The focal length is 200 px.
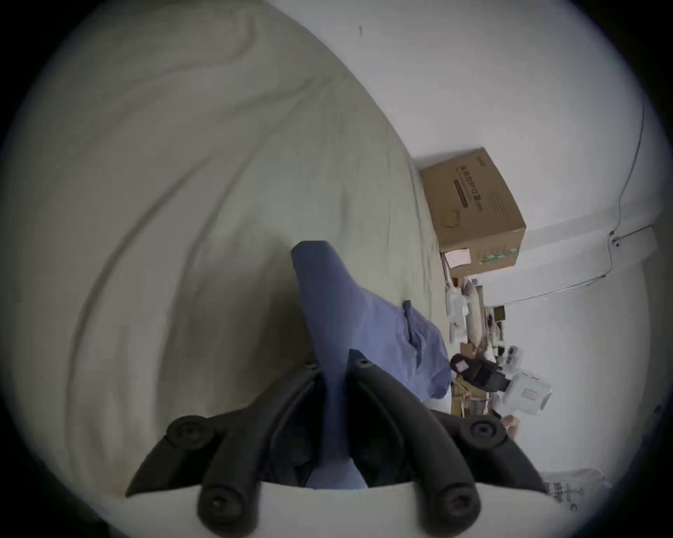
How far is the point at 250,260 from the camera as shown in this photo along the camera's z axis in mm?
133

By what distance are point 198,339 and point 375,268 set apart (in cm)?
23.9

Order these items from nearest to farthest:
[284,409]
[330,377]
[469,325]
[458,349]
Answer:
[284,409] → [330,377] → [458,349] → [469,325]

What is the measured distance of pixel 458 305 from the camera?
36.01 inches

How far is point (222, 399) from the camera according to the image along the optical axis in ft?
0.308

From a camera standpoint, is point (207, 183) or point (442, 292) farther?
point (442, 292)

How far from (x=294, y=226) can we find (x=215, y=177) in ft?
0.264

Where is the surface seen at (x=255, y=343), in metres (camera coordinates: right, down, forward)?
(-0.056, 0.050, 0.123)

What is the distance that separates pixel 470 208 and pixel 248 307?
1140 millimetres

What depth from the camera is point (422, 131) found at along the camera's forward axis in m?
0.878

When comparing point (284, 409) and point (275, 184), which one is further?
point (275, 184)

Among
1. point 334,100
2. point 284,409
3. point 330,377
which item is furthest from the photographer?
point 334,100

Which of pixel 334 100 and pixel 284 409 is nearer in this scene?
pixel 284 409

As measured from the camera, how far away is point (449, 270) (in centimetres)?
110.0

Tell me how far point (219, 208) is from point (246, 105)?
12.8 cm

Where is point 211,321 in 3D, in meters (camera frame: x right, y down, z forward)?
(-0.076, 0.031, 0.103)

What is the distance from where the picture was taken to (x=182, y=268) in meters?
0.093

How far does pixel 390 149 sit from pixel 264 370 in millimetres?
714

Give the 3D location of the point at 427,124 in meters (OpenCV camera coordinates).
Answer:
(0.497, -0.798, 0.833)

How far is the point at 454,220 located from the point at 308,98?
960 millimetres

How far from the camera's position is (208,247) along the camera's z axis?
109mm

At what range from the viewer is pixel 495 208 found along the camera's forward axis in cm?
78.6

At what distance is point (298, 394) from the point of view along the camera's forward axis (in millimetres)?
70
